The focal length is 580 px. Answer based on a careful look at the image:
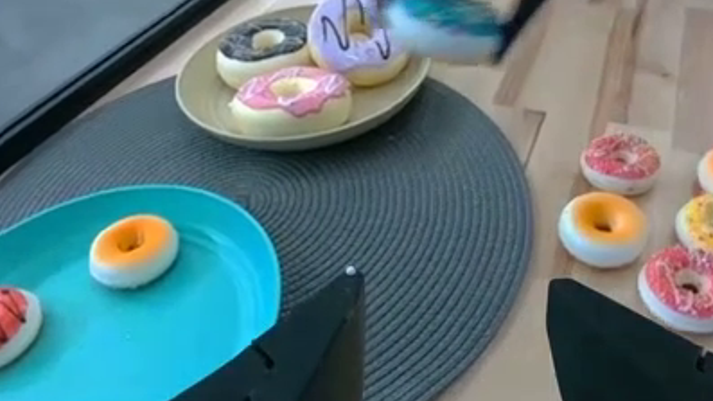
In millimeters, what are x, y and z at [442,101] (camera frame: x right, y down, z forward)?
(67, -76, 442)

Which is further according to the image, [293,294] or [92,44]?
[92,44]

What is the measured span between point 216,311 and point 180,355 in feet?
0.093

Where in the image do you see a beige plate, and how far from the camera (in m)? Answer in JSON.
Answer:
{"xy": [218, 114], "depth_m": 0.450}

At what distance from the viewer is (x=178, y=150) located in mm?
439

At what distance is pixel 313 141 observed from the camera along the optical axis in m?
0.394

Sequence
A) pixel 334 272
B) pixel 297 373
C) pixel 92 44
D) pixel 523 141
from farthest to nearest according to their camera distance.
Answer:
pixel 92 44 → pixel 523 141 → pixel 334 272 → pixel 297 373

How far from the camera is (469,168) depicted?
38.2cm

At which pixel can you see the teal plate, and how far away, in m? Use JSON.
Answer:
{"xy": [218, 294], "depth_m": 0.329}

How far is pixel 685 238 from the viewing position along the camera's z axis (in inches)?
11.97

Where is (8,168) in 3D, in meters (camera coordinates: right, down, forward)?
(-0.255, -0.024, 0.452)

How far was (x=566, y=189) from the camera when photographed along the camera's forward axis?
1.176ft

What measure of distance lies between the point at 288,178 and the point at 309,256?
7.4 centimetres

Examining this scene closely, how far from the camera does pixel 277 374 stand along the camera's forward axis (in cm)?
6.7

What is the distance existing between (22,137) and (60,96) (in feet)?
0.159

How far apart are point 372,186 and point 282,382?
12.56 inches

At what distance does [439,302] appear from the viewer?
1.008ft

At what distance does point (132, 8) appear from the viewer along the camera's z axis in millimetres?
2917

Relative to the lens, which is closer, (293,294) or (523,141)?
(293,294)

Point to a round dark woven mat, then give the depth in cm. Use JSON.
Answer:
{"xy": [442, 213], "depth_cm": 35.6}
